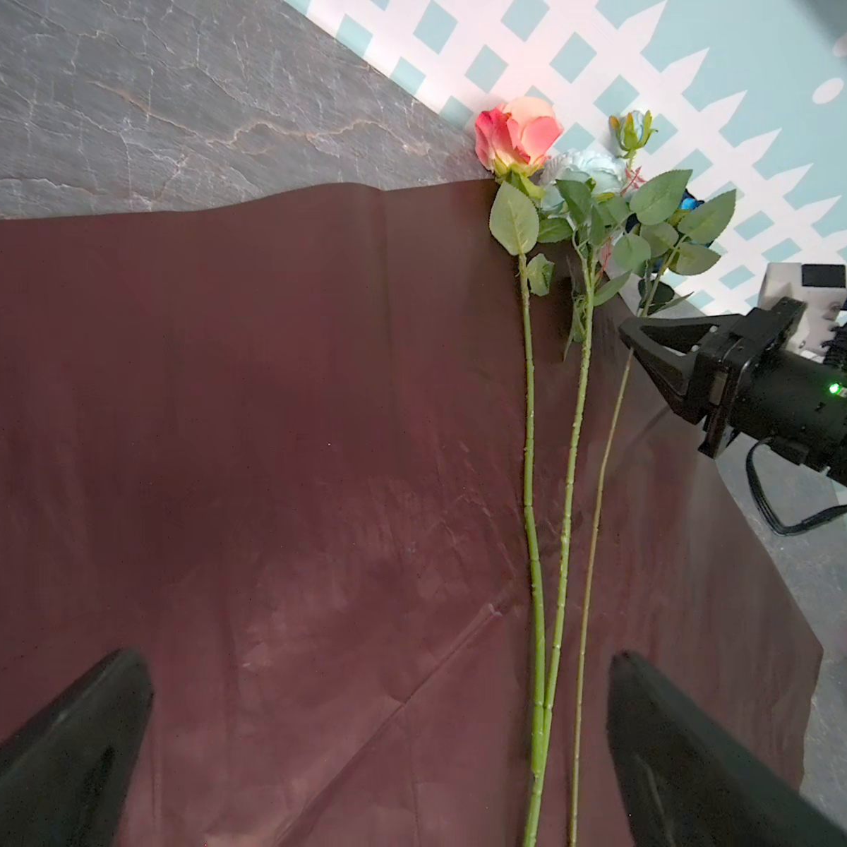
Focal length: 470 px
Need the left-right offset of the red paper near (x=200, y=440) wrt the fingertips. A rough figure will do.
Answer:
Left by 3 inches
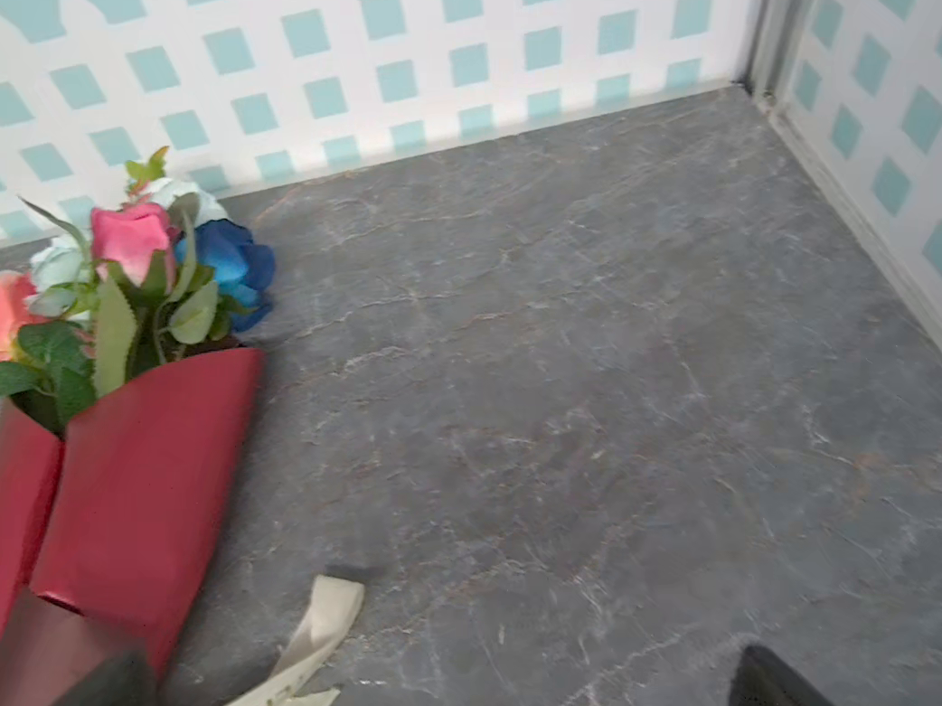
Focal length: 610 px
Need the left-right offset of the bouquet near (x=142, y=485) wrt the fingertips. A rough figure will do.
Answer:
Left by 6 inches
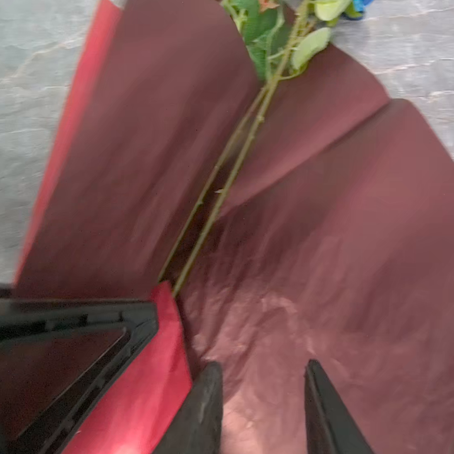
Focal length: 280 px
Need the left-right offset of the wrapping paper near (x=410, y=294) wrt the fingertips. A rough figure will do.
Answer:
Right by 5 inches
